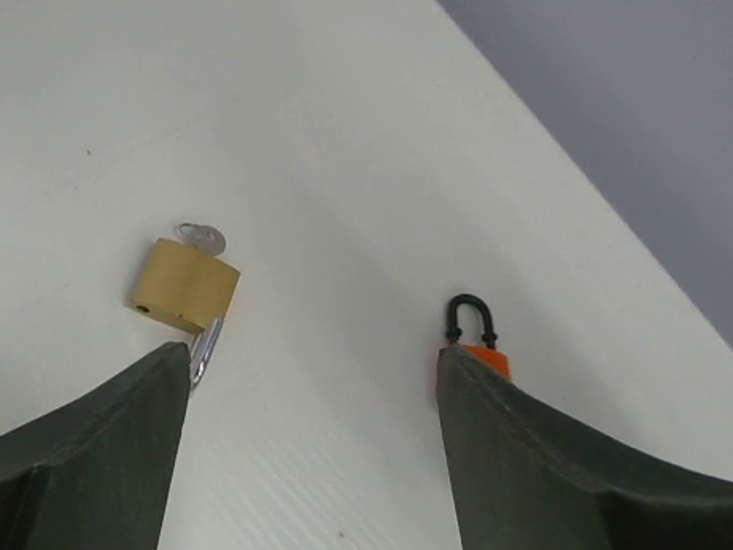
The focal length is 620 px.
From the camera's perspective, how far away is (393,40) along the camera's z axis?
492 millimetres

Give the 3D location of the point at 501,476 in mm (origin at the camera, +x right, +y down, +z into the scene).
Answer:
(21, 32, 100)

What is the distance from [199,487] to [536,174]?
35.7 centimetres

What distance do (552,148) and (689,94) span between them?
111mm

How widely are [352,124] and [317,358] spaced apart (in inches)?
6.88

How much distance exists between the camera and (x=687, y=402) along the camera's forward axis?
0.486 metres

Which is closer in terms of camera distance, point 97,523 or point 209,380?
point 97,523

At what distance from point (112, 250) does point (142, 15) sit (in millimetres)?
169

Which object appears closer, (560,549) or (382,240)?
(560,549)

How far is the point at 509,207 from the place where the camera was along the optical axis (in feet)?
1.569

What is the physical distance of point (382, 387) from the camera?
366mm

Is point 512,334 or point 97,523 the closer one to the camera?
point 97,523

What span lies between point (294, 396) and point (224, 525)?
0.076 m

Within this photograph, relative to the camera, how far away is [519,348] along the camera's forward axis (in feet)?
1.402

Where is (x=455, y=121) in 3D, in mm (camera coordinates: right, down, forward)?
(69, -120, 488)

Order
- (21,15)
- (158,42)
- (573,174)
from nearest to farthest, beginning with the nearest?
1. (21,15)
2. (158,42)
3. (573,174)

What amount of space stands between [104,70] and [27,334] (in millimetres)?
169

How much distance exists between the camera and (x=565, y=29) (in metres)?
0.541

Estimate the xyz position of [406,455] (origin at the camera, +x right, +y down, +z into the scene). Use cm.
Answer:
(2.2, 10.3, 35.6)

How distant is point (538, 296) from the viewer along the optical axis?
456mm

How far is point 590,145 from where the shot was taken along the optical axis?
1.904 ft

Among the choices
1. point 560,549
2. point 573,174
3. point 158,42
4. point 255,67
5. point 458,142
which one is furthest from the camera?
point 573,174

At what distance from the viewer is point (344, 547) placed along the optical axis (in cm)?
31.9
